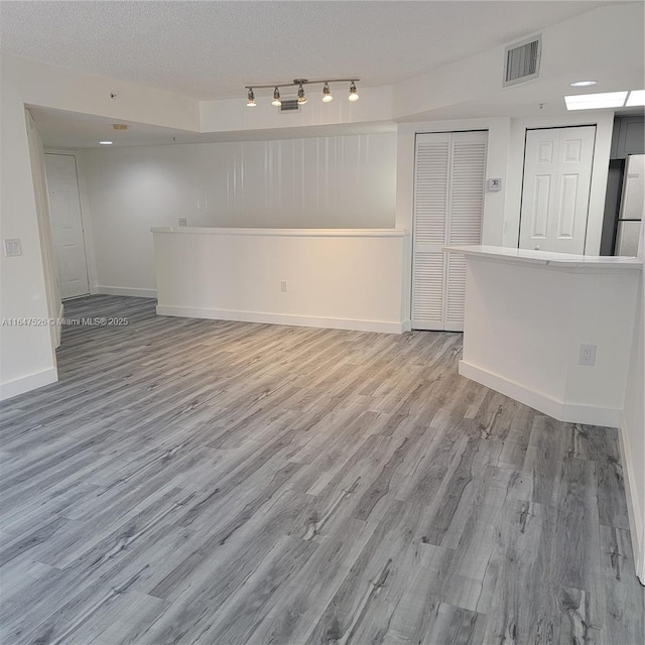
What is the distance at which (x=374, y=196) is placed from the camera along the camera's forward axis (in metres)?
6.27

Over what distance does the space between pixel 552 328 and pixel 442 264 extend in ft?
7.61

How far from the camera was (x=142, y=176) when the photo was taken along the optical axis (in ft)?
24.6

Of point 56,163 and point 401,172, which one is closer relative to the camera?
point 401,172

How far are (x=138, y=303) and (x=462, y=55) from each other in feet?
17.6

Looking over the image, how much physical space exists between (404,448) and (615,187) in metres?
3.97

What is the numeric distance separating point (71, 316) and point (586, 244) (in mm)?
6031

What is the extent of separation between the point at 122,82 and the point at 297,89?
5.27ft

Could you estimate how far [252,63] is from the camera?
4.10 metres

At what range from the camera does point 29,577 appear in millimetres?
1937

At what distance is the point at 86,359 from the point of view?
4746mm

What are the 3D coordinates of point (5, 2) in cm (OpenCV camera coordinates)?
(-170, -172, 278)

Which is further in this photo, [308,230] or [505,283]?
[308,230]

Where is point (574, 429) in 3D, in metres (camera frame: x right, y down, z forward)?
(1.54, 0.65, 3.15)

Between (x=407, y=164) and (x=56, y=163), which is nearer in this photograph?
(x=407, y=164)

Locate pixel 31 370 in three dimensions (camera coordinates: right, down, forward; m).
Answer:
(-2.22, 0.37, 3.96)

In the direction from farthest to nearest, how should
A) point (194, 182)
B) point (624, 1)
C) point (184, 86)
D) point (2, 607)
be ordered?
point (194, 182) > point (184, 86) > point (624, 1) > point (2, 607)

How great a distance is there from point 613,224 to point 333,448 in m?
4.08

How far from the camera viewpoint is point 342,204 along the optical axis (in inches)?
254

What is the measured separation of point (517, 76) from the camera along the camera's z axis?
3617mm

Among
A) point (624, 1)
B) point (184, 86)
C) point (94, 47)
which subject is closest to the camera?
point (624, 1)

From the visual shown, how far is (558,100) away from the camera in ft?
13.6

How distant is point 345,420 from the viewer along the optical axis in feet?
11.0
